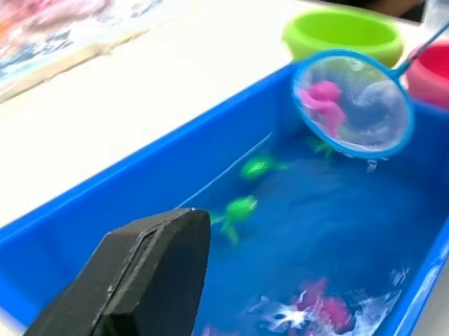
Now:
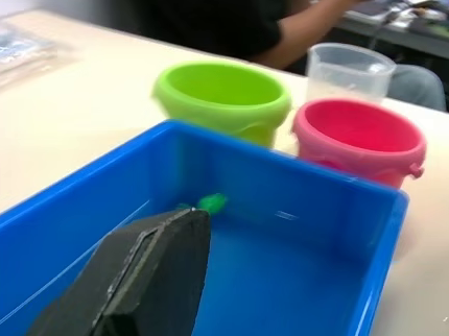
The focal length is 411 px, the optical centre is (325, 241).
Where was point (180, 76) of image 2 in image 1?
[305, 23]
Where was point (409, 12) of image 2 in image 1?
out of view
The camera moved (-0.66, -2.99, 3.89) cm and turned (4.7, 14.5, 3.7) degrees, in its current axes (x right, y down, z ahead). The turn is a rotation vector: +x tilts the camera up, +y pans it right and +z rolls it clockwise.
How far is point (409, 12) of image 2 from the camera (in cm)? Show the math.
In image 1: out of view, so can't triangulate
Depth ≈ 110.3 cm
